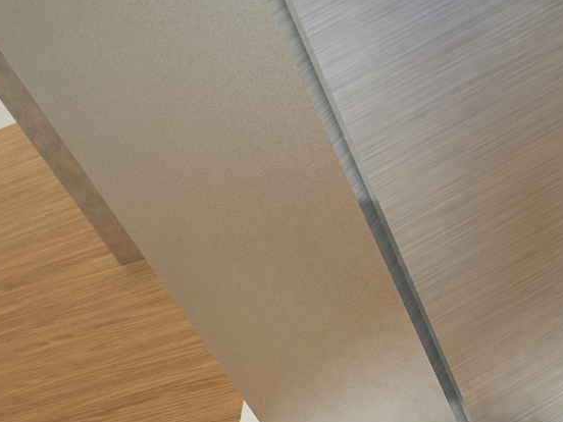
(1) In this image, which is closer: the spot at pixel [560, 382] or the spot at pixel [365, 155]?
Solution: The spot at pixel [365, 155].
(2) How far does the camera sit from the spot at pixel [328, 215]? No need to be exact.
Solution: 325 mm.
(3) Is the distance from the camera to the spot at pixel [3, 78] greater than the distance to the spot at pixel [498, 285]?
Solution: Yes.
(4) need distance the spot at pixel [3, 78] to the spot at pixel [560, 382]
No need to be exact.
Solution: 2558 mm.
(5) What's the distance to the spot at pixel [35, 60] from the camera position? No need to be exact.
Solution: 420 mm.
(6) Give me the range from the camera to the spot at pixel [367, 391]. No need to be exact.
Solution: 428 mm.
